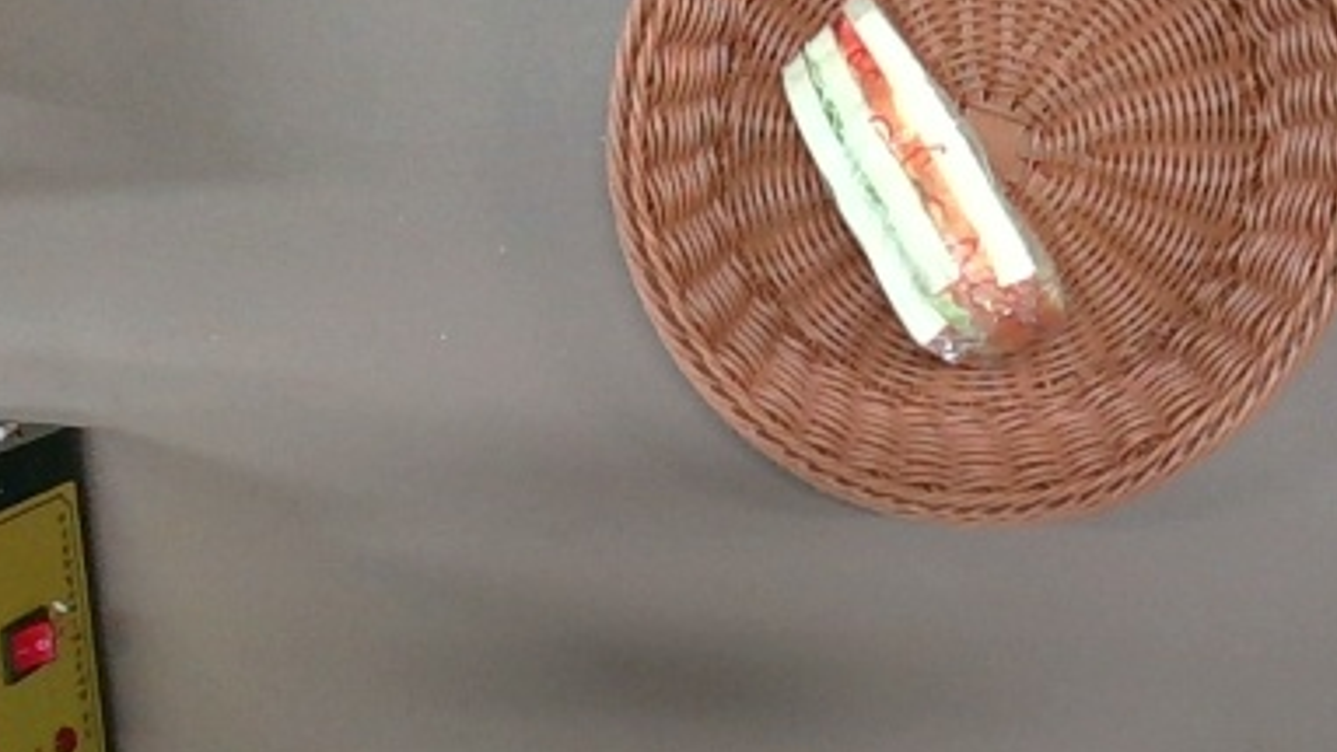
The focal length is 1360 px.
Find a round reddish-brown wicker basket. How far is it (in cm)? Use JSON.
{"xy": [1170, 131], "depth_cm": 54.4}
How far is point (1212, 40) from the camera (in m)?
0.533
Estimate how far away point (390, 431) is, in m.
0.616
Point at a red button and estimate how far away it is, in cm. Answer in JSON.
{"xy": [33, 645], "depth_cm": 58.9}
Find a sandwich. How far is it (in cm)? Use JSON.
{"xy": [915, 176], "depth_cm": 47.9}
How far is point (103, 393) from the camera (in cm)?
61.6
